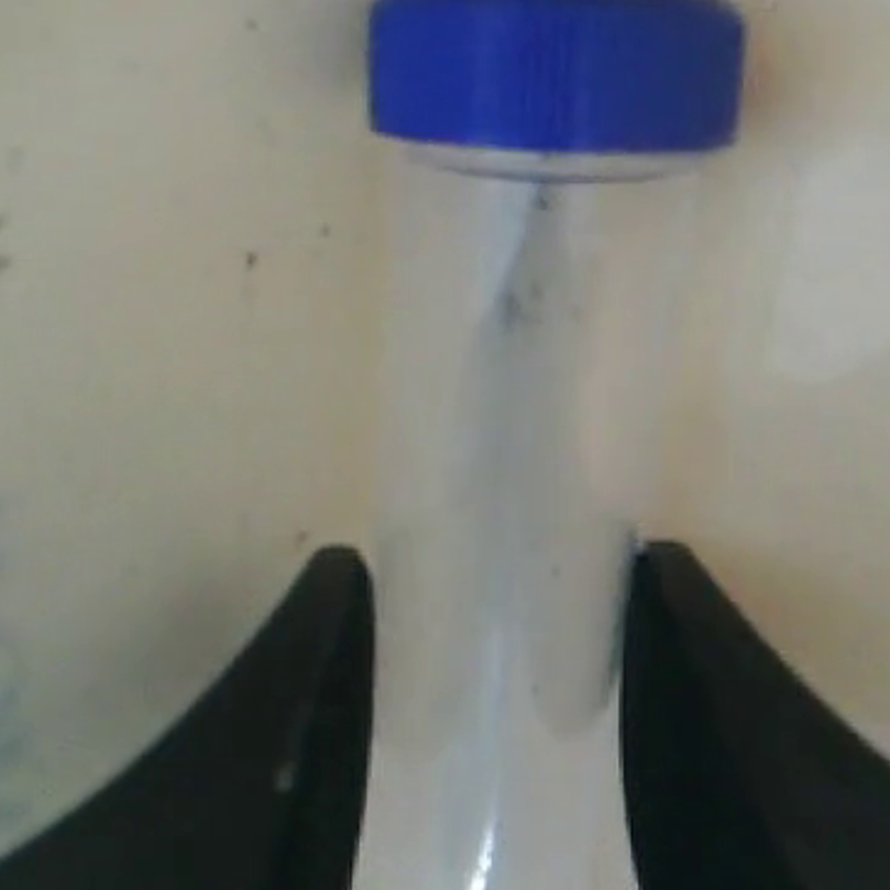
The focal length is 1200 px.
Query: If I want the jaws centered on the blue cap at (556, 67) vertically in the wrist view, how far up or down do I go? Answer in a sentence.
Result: The vertical component of the blue cap at (556, 67)'s offset from the gripper axis, in the wrist image, is 57 mm up.
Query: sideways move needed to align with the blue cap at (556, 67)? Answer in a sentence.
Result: The lateral move that lines the hand up with the blue cap at (556, 67) is 5 mm to the right.
